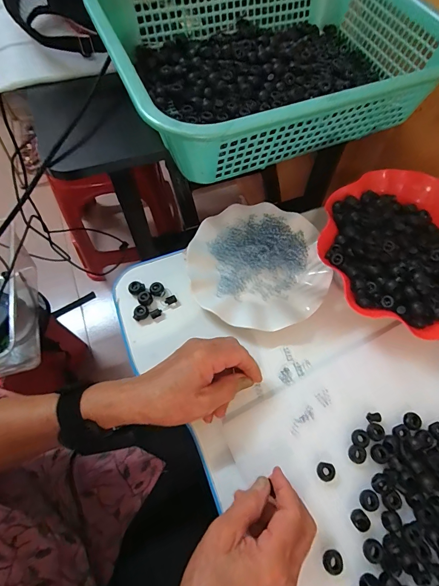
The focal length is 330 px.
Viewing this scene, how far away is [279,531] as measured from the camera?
26.5 centimetres

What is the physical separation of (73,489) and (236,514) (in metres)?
0.24

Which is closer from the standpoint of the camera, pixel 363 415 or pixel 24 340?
pixel 363 415

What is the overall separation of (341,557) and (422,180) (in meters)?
0.45

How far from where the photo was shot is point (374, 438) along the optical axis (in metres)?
0.34

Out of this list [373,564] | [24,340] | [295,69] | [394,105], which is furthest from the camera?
[24,340]

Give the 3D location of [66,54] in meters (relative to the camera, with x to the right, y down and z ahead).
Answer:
(-0.205, -0.321, 0.445)

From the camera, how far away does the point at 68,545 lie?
366 mm

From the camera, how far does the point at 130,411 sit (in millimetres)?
304

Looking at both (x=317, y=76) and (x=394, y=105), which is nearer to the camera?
(x=394, y=105)

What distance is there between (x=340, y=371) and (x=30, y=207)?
657 mm

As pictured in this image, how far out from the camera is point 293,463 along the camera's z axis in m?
0.34

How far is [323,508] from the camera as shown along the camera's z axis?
0.32 m

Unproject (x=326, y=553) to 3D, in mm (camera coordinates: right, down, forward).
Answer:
(99, 236, 305)

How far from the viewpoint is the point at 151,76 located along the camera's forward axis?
1.438 ft

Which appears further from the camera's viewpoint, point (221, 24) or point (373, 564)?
point (221, 24)

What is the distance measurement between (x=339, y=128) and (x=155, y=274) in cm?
28.5

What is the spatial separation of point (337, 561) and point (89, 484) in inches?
11.40

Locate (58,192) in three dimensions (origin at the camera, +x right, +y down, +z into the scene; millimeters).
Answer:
(-394, -249, 833)

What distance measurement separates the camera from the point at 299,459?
33.9 centimetres

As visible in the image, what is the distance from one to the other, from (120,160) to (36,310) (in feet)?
1.71

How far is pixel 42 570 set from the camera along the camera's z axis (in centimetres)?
32.7

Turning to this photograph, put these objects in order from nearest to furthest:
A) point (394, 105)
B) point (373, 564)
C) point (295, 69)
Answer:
point (373, 564) → point (394, 105) → point (295, 69)
